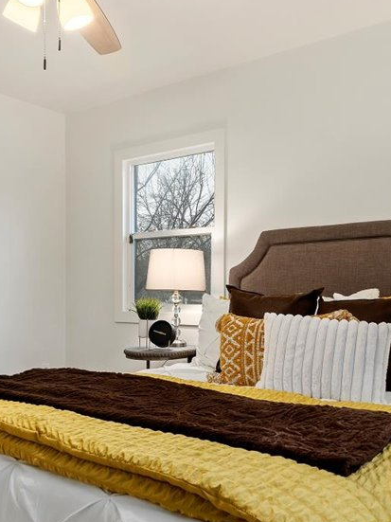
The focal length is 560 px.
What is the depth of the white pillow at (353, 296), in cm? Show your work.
Opposite edges: (324, 298), (380, 296)
Physical size ≈ 27.6 cm
Size in pixels = √((380 - 324)² + (298 - 296)²) = 56 px
Distance from the camera = focal length × physical size / size in pixels = 560 × 27.6 / 56 = 276.0 cm
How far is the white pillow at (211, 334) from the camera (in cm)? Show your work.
Opposite edges: (216, 295), (205, 369)
Physical size ≈ 38.6 cm
Size in pixels = √((216 - 205)² + (369 - 295)²) = 75 px
Distance from the camera = focal length × physical size / size in pixels = 560 × 38.6 / 75 = 288.2 cm
